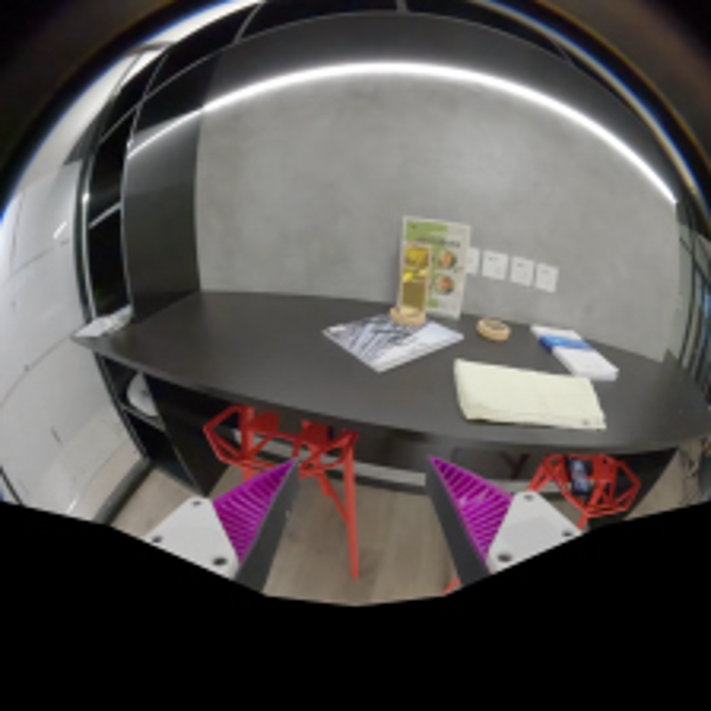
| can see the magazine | Yes. |
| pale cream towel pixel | [528, 392] |
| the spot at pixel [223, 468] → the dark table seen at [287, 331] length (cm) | 116.6 |
